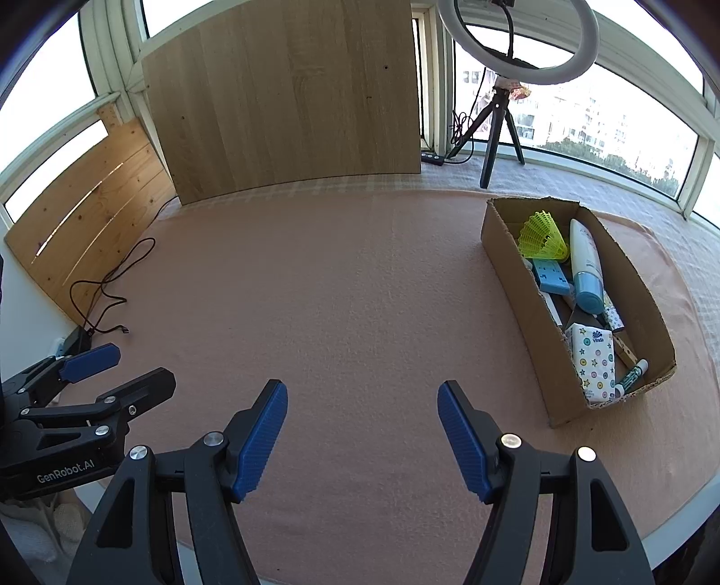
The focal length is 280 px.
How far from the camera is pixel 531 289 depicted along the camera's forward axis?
0.217 metres

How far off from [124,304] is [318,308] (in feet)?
1.234

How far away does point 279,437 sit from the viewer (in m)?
0.223

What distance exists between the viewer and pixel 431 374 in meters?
0.243

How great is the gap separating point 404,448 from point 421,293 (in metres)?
0.163

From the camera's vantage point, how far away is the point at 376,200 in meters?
0.412

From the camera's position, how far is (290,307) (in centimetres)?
30.7

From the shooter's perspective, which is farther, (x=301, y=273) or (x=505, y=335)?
(x=301, y=273)

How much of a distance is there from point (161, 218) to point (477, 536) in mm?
796

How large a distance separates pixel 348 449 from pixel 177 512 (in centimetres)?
19.8

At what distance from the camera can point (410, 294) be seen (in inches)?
11.71

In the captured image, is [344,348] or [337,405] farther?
[344,348]

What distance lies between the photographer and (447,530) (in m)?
0.160

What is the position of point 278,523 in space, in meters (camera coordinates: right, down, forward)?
(-0.069, 0.177, 0.176)

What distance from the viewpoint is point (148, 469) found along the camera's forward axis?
5.3 cm

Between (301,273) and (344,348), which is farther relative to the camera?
(301,273)

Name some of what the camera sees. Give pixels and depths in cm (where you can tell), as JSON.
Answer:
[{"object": "long brown cardboard box", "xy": [517, 288], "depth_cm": 24.9}, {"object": "yellow shuttlecock", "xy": [542, 236], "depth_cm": 26.6}, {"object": "smaller wooden panel", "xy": [90, 239]}, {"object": "blue cap", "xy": [589, 294], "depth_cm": 20.8}, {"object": "white ring light", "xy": [580, 68]}, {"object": "small black tripod", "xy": [492, 135], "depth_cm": 36.8}]

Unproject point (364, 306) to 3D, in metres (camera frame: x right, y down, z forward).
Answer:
(0.004, -0.006, 0.296)
